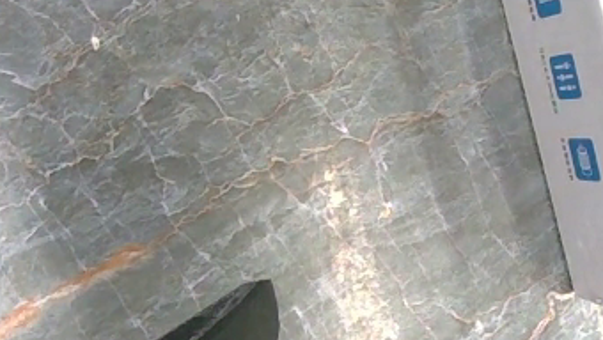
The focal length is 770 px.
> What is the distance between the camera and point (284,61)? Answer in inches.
10.3
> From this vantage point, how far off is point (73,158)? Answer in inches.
9.7
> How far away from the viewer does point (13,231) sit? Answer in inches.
9.5
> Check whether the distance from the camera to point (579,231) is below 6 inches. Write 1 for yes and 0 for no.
0
